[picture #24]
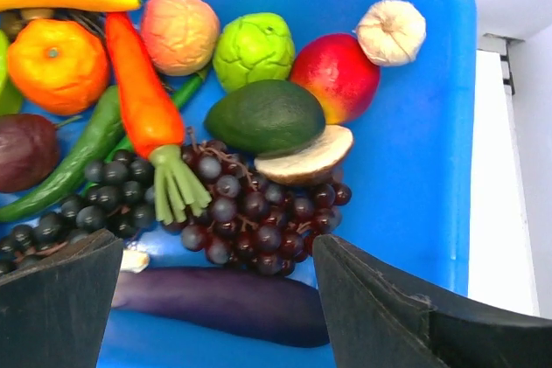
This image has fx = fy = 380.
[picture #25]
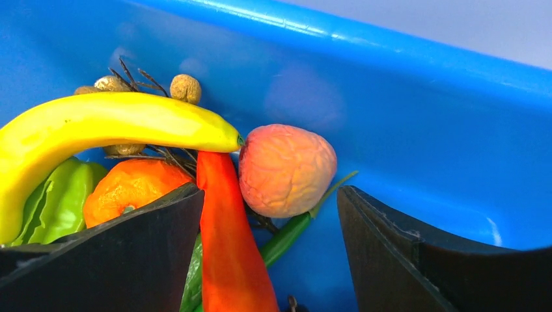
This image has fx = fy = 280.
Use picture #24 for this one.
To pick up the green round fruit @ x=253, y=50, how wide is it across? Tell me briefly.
Best guess: 6cm.
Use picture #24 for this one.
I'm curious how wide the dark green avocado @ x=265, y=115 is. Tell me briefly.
6cm or so.
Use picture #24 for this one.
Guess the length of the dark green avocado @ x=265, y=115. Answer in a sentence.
I'd say 9cm.
